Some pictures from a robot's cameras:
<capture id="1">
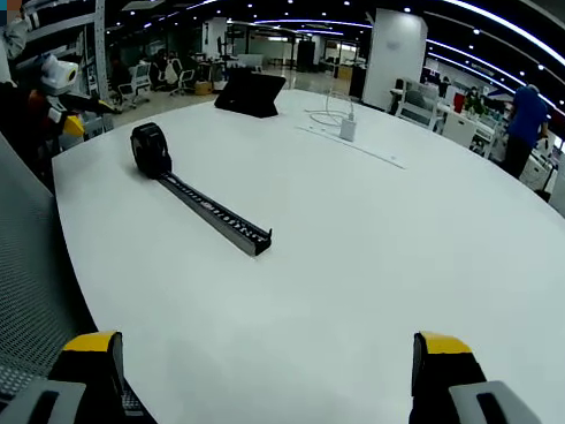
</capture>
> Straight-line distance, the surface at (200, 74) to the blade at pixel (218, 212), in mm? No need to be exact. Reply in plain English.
Estimated: 5270 mm.
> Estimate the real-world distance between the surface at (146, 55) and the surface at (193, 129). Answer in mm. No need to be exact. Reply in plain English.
Just about 5892 mm.
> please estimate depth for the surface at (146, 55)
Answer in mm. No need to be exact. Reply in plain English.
The surface at (146, 55) sits about 4279 mm away.
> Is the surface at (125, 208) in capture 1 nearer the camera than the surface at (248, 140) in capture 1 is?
yep
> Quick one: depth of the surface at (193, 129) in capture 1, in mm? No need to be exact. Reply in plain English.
The depth is 580 mm.
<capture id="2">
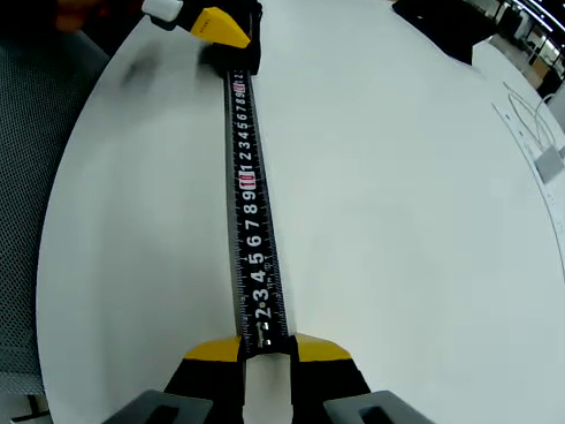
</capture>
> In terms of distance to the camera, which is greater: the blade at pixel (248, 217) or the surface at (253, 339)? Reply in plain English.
The blade at pixel (248, 217) is deeper.
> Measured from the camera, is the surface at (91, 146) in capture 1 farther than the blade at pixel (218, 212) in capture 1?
yep
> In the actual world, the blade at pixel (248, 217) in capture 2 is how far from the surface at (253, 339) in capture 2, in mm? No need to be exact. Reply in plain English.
67 mm
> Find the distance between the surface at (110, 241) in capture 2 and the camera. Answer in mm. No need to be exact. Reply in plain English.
139 mm from the camera.
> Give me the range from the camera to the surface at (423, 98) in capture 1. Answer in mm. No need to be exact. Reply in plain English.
Around 2421 mm.
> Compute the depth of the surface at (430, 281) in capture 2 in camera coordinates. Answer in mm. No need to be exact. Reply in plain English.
Close to 142 mm.
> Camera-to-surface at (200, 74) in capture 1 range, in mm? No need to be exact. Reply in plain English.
Its depth is about 4380 mm.
